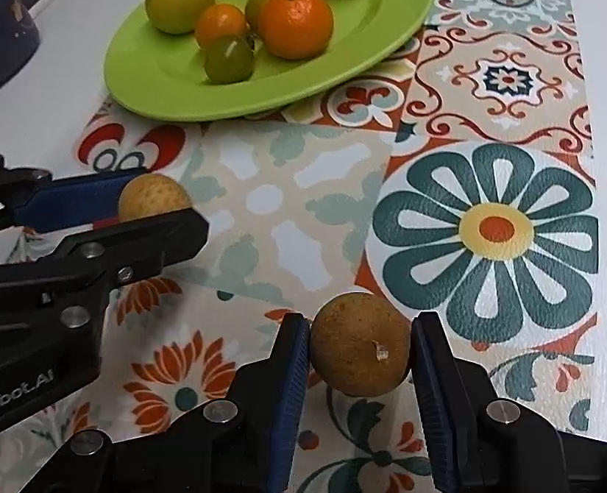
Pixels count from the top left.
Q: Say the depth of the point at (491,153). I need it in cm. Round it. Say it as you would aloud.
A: Eighteen centimetres
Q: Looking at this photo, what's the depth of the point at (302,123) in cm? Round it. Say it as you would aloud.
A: Twenty-two centimetres
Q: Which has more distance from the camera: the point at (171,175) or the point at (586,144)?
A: The point at (171,175)
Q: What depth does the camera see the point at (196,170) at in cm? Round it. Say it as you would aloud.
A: Twenty-two centimetres
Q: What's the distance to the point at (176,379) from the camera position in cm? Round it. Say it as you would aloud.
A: Seventeen centimetres
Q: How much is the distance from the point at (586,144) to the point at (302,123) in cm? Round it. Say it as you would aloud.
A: Fourteen centimetres
